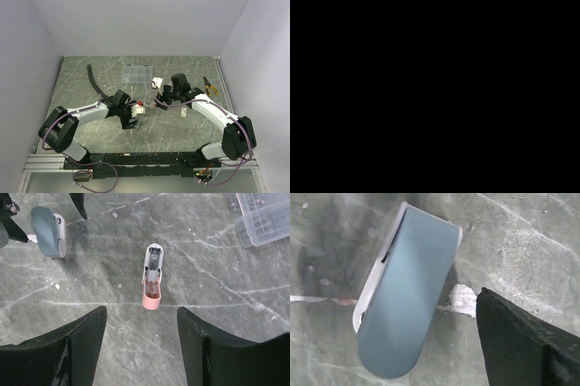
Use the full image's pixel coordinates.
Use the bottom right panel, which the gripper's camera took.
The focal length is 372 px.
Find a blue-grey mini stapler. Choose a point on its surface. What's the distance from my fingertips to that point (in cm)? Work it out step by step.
Where the fingertips would meet: pixel (373, 294), depth ≈ 14.9 cm
Blue-grey mini stapler: pixel (408, 296), depth ≈ 12.9 cm
Ahead = object depth - fingertip depth = 12.9 - 14.9 = -2.0 cm
Right of the fingertips ≈ 1.3 cm
Down from the fingertips ≈ -0.2 cm
Distance = √(ahead² + right² + down²) = √((-2.0)² + 1.3² + (-0.2)²) = 2.4 cm
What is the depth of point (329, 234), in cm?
17.0
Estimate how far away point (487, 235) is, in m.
0.170
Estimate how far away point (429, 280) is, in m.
0.132
